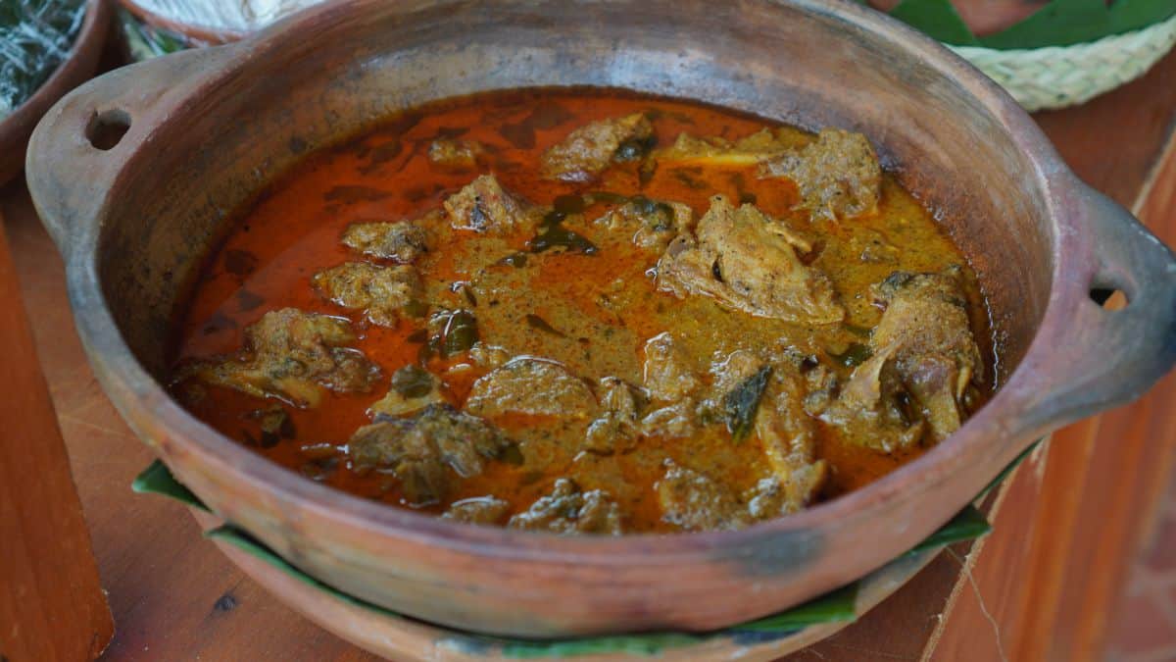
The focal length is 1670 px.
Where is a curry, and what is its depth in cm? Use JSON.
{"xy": [584, 318], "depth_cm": 59.3}
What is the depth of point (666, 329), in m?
0.590
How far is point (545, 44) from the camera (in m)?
0.705
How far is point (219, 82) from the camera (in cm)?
60.1
